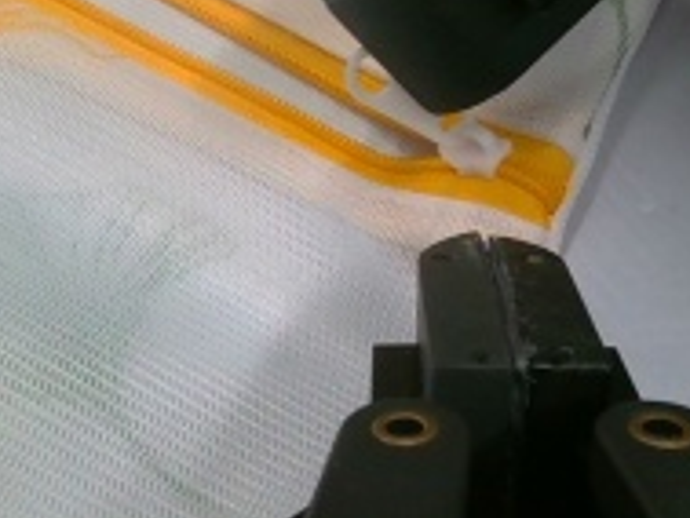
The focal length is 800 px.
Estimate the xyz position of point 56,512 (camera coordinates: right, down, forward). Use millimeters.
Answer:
(-33, 29, 92)

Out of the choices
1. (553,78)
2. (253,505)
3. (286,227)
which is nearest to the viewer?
(253,505)

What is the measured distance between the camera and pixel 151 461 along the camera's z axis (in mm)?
97

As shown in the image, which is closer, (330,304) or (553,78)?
(330,304)

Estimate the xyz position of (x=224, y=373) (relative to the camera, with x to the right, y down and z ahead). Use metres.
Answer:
(-0.015, 0.015, 0.104)

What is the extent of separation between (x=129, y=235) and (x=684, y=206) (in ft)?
0.296

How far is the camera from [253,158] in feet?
0.401

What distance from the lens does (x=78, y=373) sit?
0.331 feet

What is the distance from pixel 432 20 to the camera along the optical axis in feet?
0.316

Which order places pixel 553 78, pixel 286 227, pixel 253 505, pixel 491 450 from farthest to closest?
pixel 553 78
pixel 286 227
pixel 253 505
pixel 491 450

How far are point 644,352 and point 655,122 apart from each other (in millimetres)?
48

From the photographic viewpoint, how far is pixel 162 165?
0.119m

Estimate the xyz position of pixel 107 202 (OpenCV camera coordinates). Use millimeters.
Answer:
(-33, -8, 114)

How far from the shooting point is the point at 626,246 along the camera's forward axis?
12.6 centimetres

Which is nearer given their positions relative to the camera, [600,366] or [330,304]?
[600,366]

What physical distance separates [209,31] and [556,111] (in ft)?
0.196

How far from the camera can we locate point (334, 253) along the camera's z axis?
0.116 metres

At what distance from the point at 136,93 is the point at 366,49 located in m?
0.040

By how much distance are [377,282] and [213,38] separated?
0.051m

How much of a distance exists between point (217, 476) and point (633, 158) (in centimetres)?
8.8

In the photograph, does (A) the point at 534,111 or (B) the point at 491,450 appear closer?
(B) the point at 491,450

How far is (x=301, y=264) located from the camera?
11.4cm

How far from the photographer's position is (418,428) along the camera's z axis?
0.209 ft
